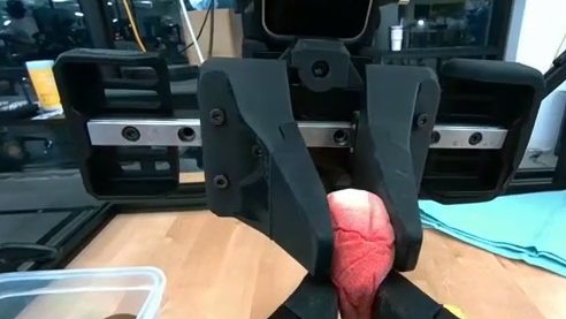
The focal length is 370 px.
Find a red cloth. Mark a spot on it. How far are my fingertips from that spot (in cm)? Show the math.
Where the fingertips would meet: pixel (350, 276), depth: about 11.0 cm
Red cloth: pixel (362, 228), depth: about 9.2 cm
Ahead = object depth - fingertip depth = 9.2 - 11.0 = -1.8 cm
Right of the fingertips: about 0.1 cm
Down from the fingertips: about -1.5 cm
Distance = sqrt(ahead^2 + right^2 + down^2) = sqrt((-1.8)^2 + 0.1^2 + (-1.5)^2) = 2.3 cm
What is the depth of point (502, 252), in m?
0.439
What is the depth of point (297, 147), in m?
0.111
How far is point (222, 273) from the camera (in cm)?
43.0
